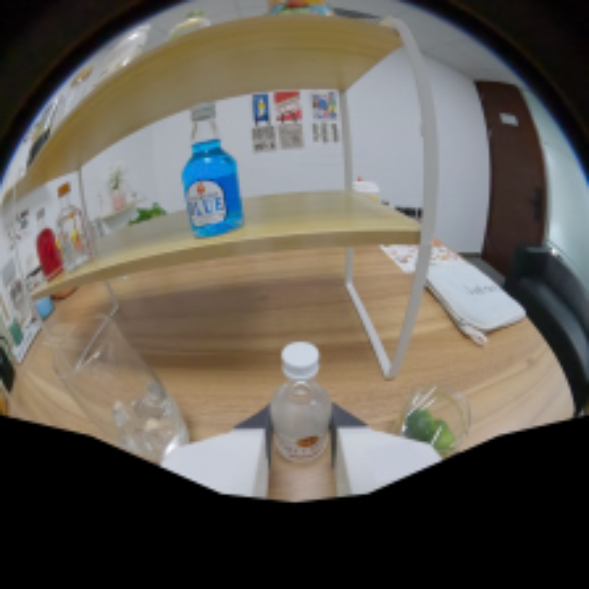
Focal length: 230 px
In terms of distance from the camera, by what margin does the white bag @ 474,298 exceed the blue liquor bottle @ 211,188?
roughly 15.9 cm
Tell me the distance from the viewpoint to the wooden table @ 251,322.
roughly 32.1 cm
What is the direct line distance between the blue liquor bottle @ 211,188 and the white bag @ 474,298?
roughly 38.4 cm
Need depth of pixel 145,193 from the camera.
roughly 147.9 cm
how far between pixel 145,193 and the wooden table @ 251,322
roughly 188.5 cm
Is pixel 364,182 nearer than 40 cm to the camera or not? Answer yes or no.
no
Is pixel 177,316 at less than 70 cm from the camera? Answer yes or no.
yes
